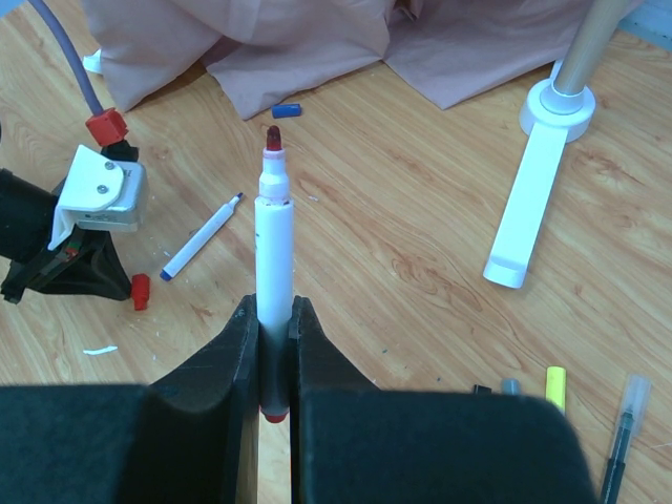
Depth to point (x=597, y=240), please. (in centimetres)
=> about 39 centimetres
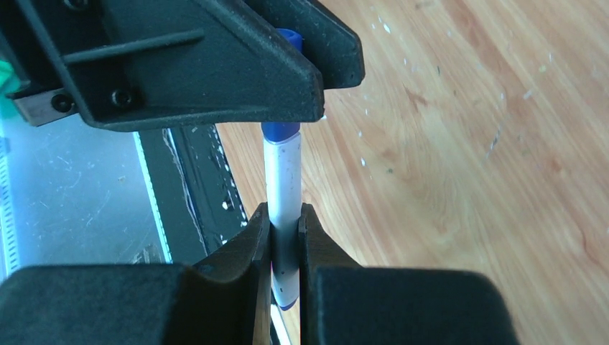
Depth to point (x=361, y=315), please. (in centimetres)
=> about 3 centimetres
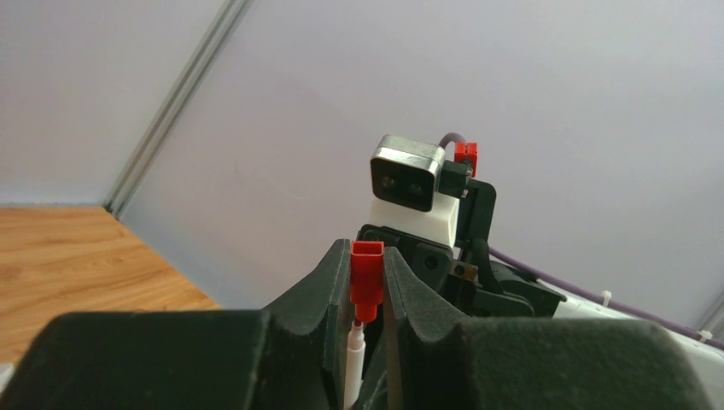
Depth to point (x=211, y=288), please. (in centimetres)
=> about 75 centimetres
